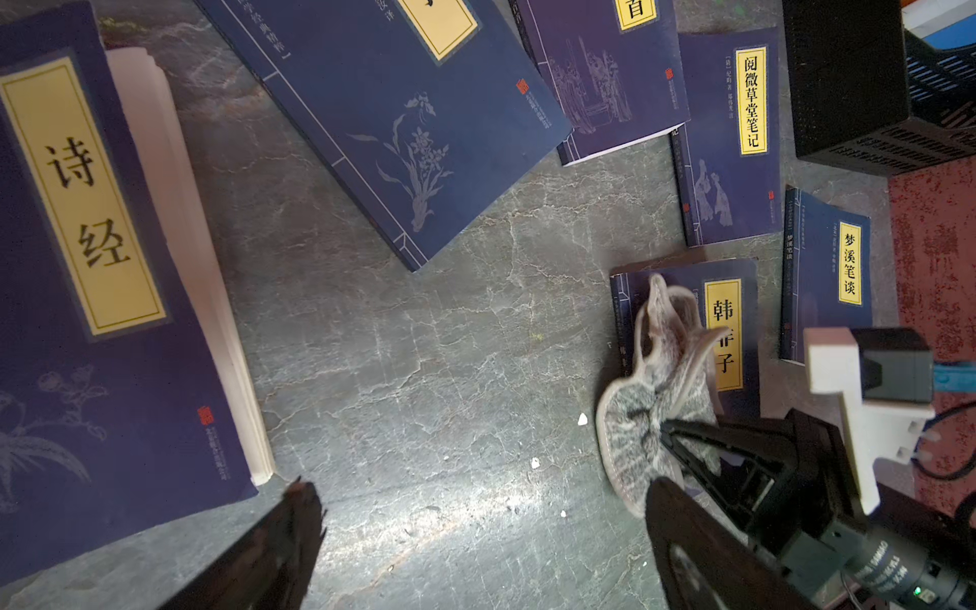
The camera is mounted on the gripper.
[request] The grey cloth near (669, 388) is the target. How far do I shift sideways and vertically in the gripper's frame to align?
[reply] Right: 133 mm, down: 75 mm.
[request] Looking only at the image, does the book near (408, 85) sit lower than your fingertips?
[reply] No.
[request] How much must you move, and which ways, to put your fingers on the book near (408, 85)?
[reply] Left: 44 mm, up: 104 mm, forward: 170 mm.
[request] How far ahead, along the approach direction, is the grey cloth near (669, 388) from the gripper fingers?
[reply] 132 mm.
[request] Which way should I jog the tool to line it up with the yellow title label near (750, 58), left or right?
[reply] Right.
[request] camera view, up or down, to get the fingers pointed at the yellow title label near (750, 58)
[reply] Up.
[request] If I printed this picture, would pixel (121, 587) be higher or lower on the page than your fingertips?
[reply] Lower.
